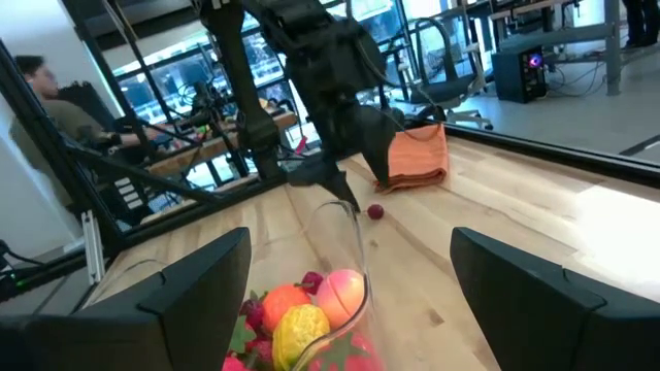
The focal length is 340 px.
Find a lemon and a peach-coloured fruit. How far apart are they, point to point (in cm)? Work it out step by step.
Lemon: at (303, 325), depth ≈ 27.1 cm
Peach-coloured fruit: at (340, 295), depth ≈ 29.7 cm
Gap in the image plane ≈ 3.5 cm
Depth gap = 29.7 - 27.1 = 2.6 cm
Straight-line distance = sqrt(gap in the image plane^2 + depth gap^2) = sqrt(3.5^2 + 2.6^2) = 4.4 cm
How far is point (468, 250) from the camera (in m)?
0.10
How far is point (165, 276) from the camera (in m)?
0.07
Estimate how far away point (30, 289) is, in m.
0.69
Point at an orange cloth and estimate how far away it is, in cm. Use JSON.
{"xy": [418, 147], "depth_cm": 64.9}
